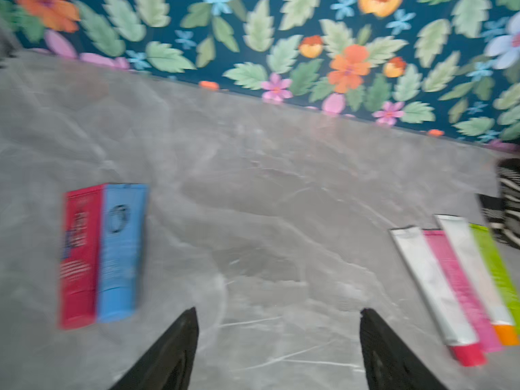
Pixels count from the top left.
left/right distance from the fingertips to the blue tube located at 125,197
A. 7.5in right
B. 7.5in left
B. 7.5in left
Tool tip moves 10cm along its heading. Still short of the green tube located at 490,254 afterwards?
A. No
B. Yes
B. Yes
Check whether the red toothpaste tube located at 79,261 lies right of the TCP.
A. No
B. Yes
A. No
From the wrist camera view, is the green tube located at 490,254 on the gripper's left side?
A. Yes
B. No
B. No
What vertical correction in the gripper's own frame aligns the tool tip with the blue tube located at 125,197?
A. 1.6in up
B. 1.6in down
B. 1.6in down
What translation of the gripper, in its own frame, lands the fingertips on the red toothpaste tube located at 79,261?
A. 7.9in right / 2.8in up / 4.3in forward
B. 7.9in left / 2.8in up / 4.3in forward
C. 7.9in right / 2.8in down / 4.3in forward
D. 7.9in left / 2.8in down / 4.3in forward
D. 7.9in left / 2.8in down / 4.3in forward
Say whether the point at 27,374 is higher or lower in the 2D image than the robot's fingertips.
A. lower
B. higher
A. lower
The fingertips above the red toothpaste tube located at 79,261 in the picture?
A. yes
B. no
B. no
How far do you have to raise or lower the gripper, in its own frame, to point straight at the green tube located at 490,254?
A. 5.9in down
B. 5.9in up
A. 5.9in down
